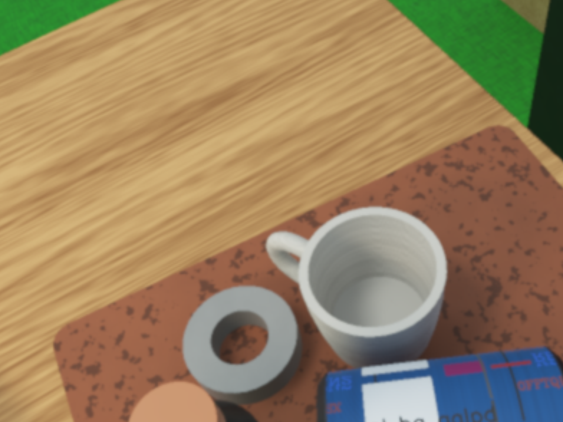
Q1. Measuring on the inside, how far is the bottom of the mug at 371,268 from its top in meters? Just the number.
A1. 0.057

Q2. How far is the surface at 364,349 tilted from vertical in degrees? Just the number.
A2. 4

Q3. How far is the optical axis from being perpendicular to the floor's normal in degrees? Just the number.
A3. 54

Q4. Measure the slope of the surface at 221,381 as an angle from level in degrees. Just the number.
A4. 0

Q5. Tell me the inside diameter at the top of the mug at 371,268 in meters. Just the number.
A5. 0.063

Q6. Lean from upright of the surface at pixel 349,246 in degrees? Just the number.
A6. 5

